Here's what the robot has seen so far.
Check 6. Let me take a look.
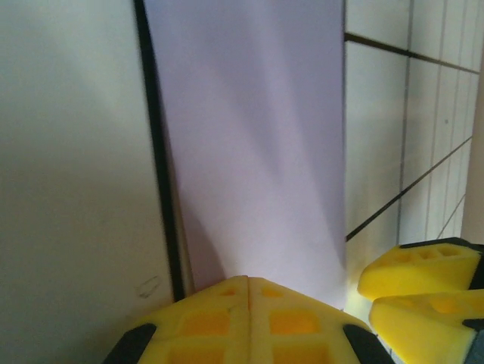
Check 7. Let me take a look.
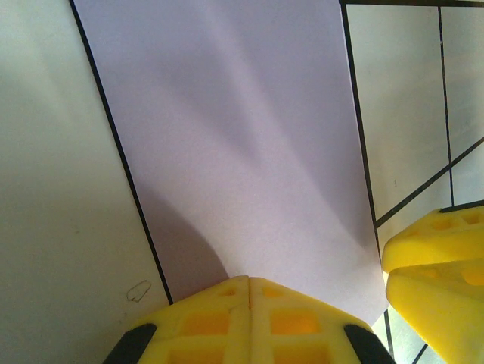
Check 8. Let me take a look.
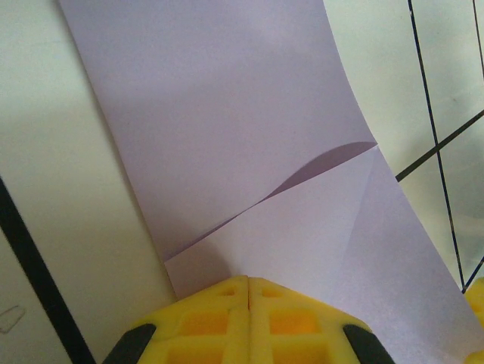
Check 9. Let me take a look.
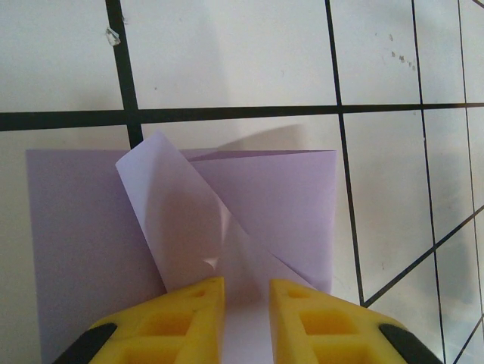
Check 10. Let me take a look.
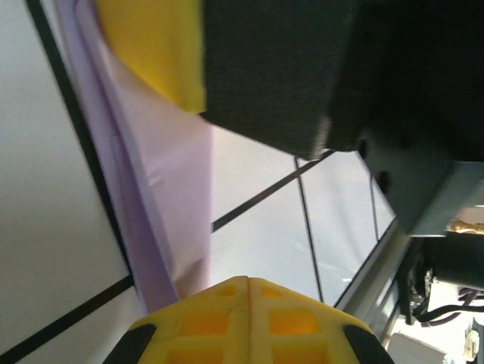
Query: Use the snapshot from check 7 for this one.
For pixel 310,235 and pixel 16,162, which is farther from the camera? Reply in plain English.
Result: Looking at pixel 310,235 and pixel 16,162, the one further back is pixel 310,235.
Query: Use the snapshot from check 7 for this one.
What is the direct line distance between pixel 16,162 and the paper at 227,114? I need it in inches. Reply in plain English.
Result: distance from pixel 16,162 to the paper at 227,114 is roughly 2.1 in
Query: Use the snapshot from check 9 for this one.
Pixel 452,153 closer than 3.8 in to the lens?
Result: Nope
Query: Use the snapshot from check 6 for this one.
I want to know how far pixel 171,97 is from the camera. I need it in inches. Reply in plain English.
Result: The camera depth at pixel 171,97 is 2.9 in.
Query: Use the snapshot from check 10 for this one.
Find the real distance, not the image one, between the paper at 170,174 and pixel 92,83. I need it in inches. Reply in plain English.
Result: The real-world distance between the paper at 170,174 and pixel 92,83 is approximately 1.4 in.
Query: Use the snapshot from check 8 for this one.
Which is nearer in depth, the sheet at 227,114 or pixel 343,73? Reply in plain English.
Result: Looking at the sheet at 227,114 and pixel 343,73, what sits nearer the lens is the sheet at 227,114.
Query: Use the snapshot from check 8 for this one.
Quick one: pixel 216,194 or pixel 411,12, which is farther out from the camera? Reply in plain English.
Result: Of pixel 411,12 and pixel 216,194, the camera is farther from pixel 411,12.
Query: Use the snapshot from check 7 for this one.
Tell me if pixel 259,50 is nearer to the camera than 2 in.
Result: Nope
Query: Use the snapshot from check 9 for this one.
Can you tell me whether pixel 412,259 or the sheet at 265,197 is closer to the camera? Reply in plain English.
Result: Pixel 412,259 and the sheet at 265,197 differ in depth, and the closer of them is the sheet at 265,197.
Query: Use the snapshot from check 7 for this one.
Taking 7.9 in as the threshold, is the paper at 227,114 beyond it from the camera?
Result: Nope
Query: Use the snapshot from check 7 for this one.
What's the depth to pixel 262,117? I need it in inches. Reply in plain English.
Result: Along the camera's viewing axis, pixel 262,117 is 3.8 in out.
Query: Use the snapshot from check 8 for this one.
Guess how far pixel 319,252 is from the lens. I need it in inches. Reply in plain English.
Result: Judging by eye, pixel 319,252 is 4.6 in from the camera.
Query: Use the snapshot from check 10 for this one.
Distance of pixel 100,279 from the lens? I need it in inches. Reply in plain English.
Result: Relative to the camera, pixel 100,279 sits at a depth of 3.5 in.
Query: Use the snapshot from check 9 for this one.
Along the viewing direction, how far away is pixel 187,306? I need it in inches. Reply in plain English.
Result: The estimated depth of pixel 187,306 from the camera is 2.8 in.
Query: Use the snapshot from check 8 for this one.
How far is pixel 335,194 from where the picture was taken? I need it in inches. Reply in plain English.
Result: The depth of pixel 335,194 is 4.8 in.
